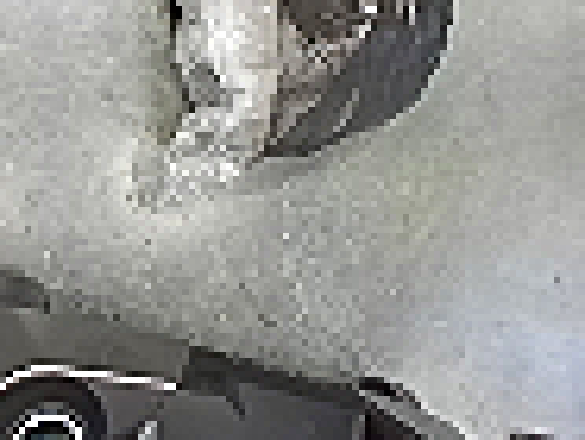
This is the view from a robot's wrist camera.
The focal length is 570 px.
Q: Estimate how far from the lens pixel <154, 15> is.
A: around 0.725m
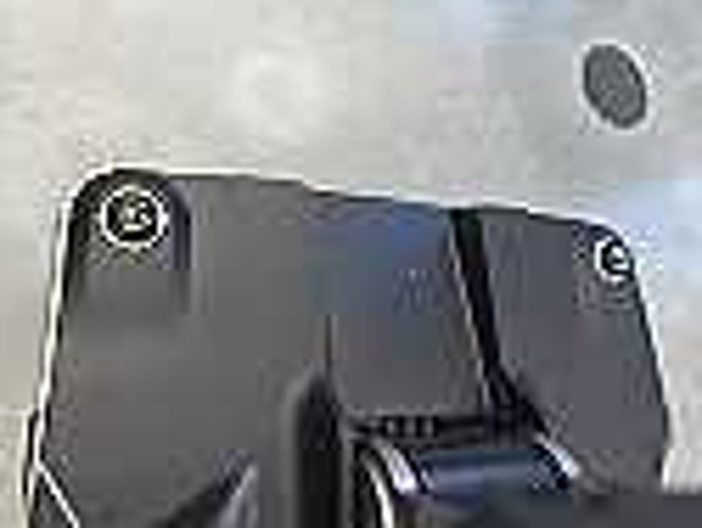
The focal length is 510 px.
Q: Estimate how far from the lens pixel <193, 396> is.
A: around 0.409m
